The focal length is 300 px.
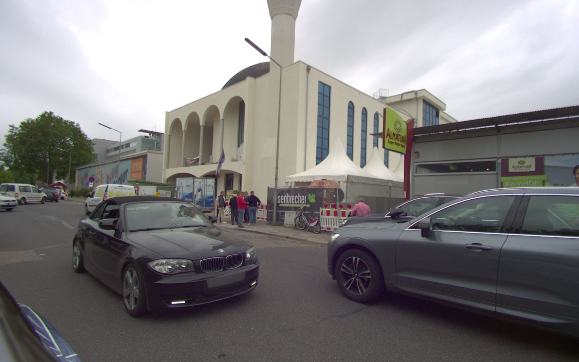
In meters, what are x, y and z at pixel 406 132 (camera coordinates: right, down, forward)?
(5.57, -2.11, 13.78)

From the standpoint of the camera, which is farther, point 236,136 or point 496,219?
point 236,136

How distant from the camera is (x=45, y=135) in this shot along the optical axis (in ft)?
256

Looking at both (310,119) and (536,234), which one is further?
(310,119)

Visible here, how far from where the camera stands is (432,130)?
47.9 feet

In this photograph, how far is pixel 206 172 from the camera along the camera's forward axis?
3152 cm

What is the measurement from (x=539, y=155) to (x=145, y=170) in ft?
145

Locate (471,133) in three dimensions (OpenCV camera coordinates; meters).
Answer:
(8.73, -2.09, 14.06)

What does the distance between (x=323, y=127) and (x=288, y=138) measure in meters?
3.55

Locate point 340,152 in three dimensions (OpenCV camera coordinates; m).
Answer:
(3.72, -1.79, 20.10)

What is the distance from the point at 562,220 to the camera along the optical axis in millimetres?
2804

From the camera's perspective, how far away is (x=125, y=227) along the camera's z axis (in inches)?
206

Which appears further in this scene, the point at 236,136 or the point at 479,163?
the point at 236,136

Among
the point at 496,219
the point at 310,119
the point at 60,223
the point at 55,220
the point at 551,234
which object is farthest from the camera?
the point at 310,119

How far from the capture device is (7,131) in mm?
76990

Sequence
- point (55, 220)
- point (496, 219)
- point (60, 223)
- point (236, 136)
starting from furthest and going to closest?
point (236, 136) → point (55, 220) → point (60, 223) → point (496, 219)

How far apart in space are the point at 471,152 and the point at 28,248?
1661 cm

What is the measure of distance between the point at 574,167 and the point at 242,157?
23697mm

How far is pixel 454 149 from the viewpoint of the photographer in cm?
1455

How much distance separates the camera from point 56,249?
7.28 m

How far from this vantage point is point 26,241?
333 inches

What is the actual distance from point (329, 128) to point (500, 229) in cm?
2313

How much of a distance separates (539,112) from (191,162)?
101ft
